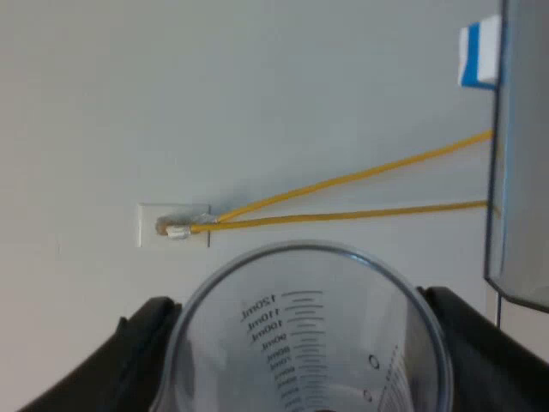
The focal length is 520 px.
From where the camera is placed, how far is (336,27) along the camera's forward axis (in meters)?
0.950

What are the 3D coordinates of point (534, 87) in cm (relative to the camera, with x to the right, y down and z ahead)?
(8.3, -4.3, 17.3)

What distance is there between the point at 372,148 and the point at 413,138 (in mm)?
86

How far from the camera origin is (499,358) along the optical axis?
86 mm

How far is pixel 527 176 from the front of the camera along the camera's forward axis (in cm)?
17.9

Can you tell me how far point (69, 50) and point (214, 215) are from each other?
353 mm

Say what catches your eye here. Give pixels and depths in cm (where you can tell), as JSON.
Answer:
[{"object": "socket", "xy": [174, 226], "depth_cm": 84.5}, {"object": "bean hopper", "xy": [519, 172], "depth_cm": 17.9}, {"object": "clear measuring glass", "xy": [309, 335]}]

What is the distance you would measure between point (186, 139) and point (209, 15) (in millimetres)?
215

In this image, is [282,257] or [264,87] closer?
[282,257]

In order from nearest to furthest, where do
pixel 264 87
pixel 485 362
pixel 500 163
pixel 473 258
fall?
pixel 485 362, pixel 500 163, pixel 264 87, pixel 473 258

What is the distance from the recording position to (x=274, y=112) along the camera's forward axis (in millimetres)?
937

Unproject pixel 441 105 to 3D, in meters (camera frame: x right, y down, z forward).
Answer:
(0.312, -0.222, 1.021)

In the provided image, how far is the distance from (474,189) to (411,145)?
0.153 metres

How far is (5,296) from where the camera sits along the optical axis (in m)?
0.826

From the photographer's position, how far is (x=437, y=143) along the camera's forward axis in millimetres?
1026

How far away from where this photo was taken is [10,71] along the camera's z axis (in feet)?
2.680

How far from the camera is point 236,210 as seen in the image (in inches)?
34.81

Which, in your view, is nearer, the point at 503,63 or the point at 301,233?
the point at 503,63
